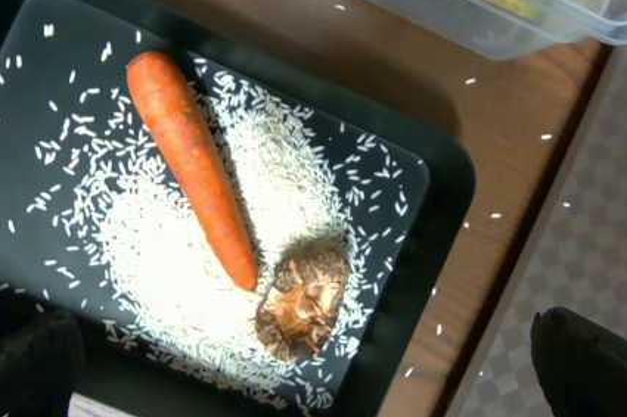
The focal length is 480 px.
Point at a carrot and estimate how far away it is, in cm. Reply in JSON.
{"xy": [163, 97], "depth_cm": 23.9}
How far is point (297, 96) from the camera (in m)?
0.271
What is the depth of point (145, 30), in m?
0.263
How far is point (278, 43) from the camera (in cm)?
27.4
